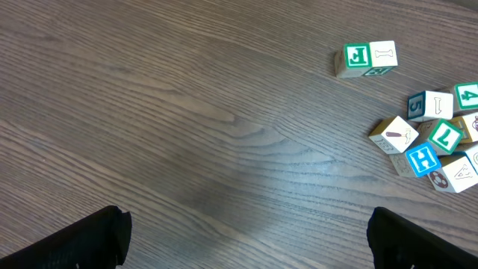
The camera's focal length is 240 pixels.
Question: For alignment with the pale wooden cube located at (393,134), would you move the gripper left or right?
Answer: right

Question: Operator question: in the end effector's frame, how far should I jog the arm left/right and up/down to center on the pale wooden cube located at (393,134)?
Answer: right 0.170 m, down 0.044 m

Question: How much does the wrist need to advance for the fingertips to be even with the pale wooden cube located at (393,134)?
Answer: 0.168 m

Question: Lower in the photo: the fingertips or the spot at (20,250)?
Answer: the spot at (20,250)

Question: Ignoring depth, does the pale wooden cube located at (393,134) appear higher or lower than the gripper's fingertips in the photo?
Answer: higher

